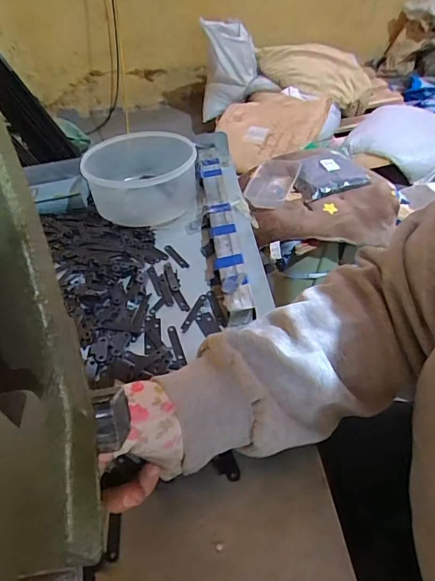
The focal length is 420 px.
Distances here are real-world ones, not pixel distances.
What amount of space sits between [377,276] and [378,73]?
253.7cm

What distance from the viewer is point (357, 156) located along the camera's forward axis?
72.64 inches

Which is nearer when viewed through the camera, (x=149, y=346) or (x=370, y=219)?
(x=149, y=346)

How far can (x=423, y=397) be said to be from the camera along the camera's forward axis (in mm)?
325

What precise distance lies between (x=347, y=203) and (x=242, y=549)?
0.873m

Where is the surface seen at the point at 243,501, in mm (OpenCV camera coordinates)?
(20, 160, 321)

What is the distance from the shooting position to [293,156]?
111.8cm

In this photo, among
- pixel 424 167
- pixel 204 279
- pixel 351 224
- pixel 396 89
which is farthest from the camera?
pixel 396 89

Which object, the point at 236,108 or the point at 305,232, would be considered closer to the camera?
the point at 305,232

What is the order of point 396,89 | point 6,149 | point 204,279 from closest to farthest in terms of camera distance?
point 6,149 → point 204,279 → point 396,89

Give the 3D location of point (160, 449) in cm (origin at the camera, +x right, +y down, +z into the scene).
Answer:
(-3.8, 10.4, 27.9)

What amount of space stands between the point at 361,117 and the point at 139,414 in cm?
219.2

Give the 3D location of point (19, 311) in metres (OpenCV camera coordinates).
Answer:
(-0.065, 0.007, 0.139)

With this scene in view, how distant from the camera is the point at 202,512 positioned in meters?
0.320

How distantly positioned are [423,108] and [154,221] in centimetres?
201.9

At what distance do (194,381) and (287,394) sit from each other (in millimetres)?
74

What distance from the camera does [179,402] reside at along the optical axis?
290 millimetres

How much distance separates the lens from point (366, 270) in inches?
14.15

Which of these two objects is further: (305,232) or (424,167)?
(424,167)

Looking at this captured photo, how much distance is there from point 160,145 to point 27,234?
1.727 ft

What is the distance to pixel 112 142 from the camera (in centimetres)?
60.7

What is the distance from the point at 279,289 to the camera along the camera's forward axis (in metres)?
1.132

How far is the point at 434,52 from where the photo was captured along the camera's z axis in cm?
238.8
